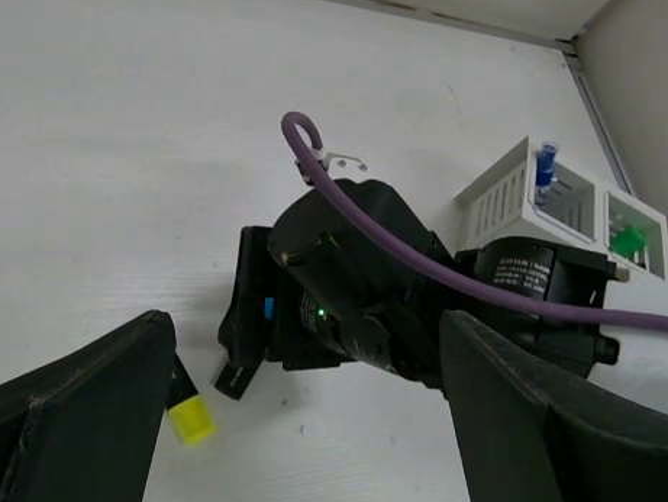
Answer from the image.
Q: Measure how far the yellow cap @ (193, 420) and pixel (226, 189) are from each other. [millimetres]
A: 220 mm
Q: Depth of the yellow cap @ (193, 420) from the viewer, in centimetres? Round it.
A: Somewhere near 43 cm.
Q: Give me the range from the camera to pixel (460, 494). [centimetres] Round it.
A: I'd estimate 51 cm.
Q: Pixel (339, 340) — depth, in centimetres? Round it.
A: 33 cm, roughly.
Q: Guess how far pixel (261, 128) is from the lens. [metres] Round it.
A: Maybe 0.59 m.
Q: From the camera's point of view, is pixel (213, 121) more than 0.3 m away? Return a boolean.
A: True
